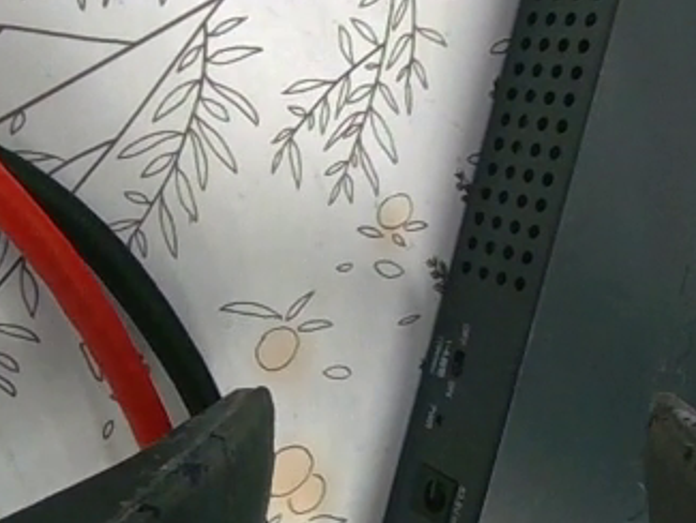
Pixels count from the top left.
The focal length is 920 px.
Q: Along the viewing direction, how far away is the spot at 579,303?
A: It's 17.1 centimetres away.
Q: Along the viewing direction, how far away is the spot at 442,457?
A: It's 17.7 centimetres away.
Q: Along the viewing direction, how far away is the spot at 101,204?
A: It's 14.4 centimetres away.
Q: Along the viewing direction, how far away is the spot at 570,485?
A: It's 18.1 centimetres away.
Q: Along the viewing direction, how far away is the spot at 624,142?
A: It's 17.0 centimetres away.
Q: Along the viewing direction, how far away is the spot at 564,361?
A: It's 17.2 centimetres away.
